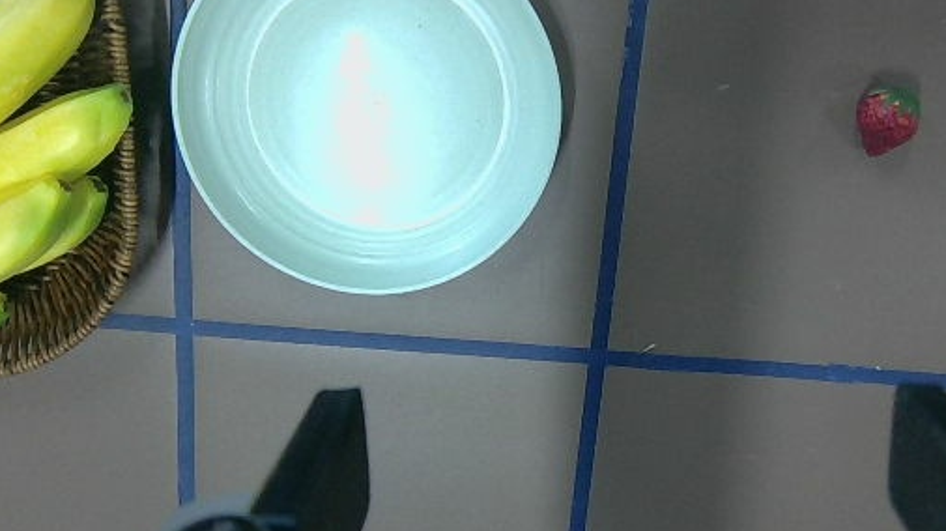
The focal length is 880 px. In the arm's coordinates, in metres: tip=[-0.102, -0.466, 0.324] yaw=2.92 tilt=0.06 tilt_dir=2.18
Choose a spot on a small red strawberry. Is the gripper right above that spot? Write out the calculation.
Small red strawberry: at (888, 111)
Going straight down, the gripper lands at: (574, 119)
Gap right in the picture ≈ 0.162 m
Gap up in the picture ≈ 0.005 m
Picture right, in the arm's axes = (cos(yaw), sin(yaw)) = (cos(2.92), sin(2.92)) = (-0.976, 0.220)
Picture up, in the arm's axes = (-sin(yaw), cos(yaw)) = (-0.220, -0.976)
Move = gap right · picture right + gap up · picture up = 0.162 · (-0.976, 0.220) + 0.005 · (-0.220, -0.976) = (-0.159, 0.031) m
Goal = tip + move = (-0.102, -0.466) + (-0.159, 0.031) = (-0.261, -0.435) m
Distance to move = √((-0.159)² + 0.031²) = 0.162 m
Lined up (within 0.02 m)? 0.162 ≥ 0.02, so no
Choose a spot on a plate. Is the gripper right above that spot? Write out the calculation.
Plate: at (369, 92)
Going straight down, the gripper lands at: (574, 119)
Gap right in the picture ≈ -0.108 m
Gap up in the picture ≈ 0.018 m
Picture right, in the arm's axes = (cos(yaw), sin(yaw)) = (cos(2.92), sin(2.92)) = (-0.976, 0.220)
Picture up, in the arm's axes = (-sin(yaw), cos(yaw)) = (-0.220, -0.976)
Move = gap right · picture right + gap up · picture up = -0.108 · (-0.976, 0.220) + 0.018 · (-0.220, -0.976) = (0.101, -0.041) m
Goal = tip + move = (-0.102, -0.466) + (0.101, -0.041) = (-0.001, -0.507) m
Distance to move = √(0.101² + (-0.041)²) = 0.109 m
Lined up (within 0.02 m)? 0.109 ≥ 0.02, so no
